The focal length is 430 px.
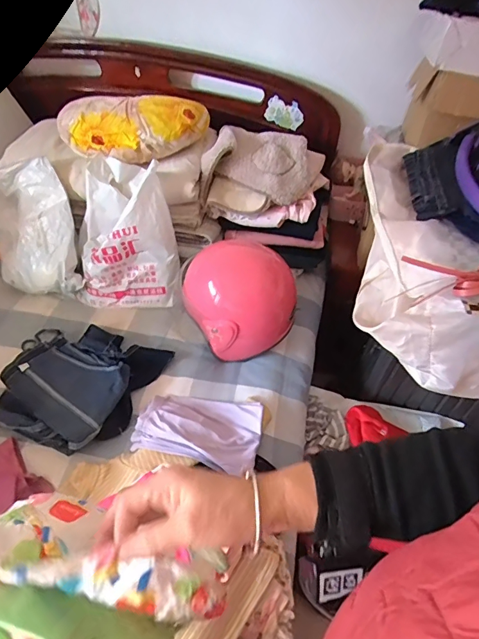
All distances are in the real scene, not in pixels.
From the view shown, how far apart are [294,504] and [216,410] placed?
22.40 inches

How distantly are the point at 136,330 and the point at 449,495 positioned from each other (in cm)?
84.5

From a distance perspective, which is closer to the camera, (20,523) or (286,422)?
(20,523)

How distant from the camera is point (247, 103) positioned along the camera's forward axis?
4.125 feet

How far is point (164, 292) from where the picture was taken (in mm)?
1086

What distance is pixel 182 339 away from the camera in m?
1.035

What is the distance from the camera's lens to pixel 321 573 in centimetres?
34.2

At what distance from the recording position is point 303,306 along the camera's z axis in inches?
43.38

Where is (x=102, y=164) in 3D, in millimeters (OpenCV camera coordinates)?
(-321, -363, 1000)

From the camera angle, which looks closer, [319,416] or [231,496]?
[231,496]

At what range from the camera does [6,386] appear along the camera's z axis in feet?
2.897

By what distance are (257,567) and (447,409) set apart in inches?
28.20

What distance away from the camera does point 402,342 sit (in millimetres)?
767

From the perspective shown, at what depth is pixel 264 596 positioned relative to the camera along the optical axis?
26.40 inches

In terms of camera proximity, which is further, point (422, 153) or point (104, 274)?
point (104, 274)

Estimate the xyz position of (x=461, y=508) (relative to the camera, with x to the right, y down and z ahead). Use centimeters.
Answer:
(16.8, 14.3, 32.4)

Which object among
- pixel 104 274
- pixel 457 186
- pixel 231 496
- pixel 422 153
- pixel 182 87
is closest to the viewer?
pixel 231 496

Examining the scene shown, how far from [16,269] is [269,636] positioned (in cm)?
94.8

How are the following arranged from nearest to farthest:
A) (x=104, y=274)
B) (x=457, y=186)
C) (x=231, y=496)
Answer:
1. (x=231, y=496)
2. (x=457, y=186)
3. (x=104, y=274)

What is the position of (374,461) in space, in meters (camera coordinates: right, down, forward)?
(0.110, 0.116, 0.351)

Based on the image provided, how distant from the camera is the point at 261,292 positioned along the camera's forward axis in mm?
934

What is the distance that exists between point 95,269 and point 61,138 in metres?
0.349

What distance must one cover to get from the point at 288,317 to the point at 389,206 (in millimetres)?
326
